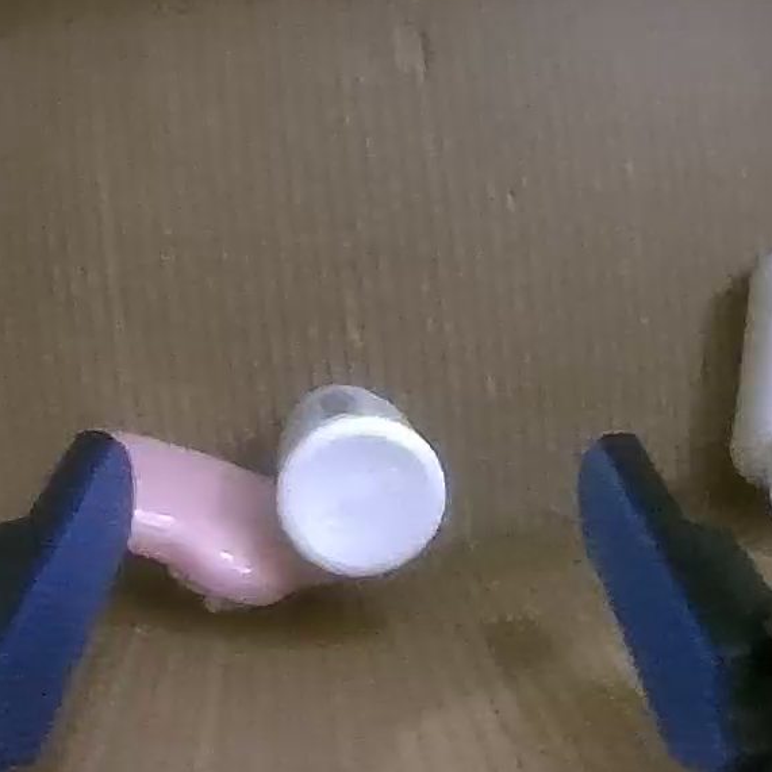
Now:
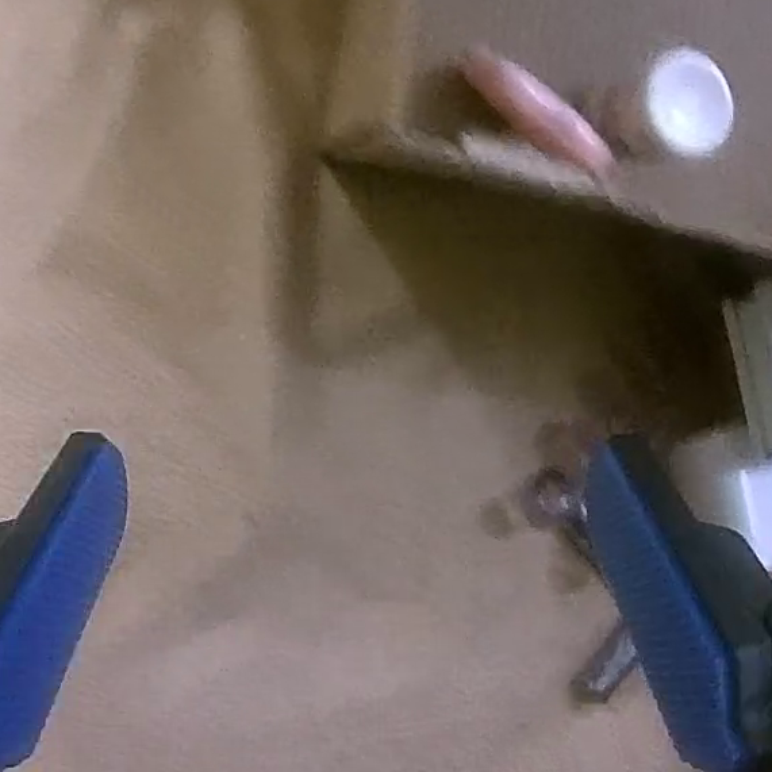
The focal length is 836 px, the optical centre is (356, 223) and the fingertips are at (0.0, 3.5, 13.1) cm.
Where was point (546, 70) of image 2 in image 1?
[205, 423]
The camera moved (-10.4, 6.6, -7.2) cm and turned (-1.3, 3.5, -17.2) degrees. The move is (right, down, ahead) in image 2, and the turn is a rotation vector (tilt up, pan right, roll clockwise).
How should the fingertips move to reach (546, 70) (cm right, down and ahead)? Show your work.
Match in image 1: (205, 423)
Lens distortion: small
Without the rotation = (205, 423) rotated by (1.3, -3.5, 17.2) degrees = (103, 344)
Shift in x = 103 − 546 = -443 px
Pixels from centre = 103 − 356 = -253 px
Depth = (focal length × move right − pixels from centre × move ahead) / shift = (836 × (-10.4) − (-253) × (-7.2)) / (-443) = (-8694.4 − 1821.6) / (-443) = -10516 / (-443) = 23.7 cm
Right of the camera ≈ 5.6 cm
Down from the camera ≈ -4.5 cm
Offset = (right, down, depth) − fingertips = (5.6, -4.5, 23.7) − (0.0, 3.5, 13.1) = (5.6, -8.0, 10.6) cm
Between the fingers? no
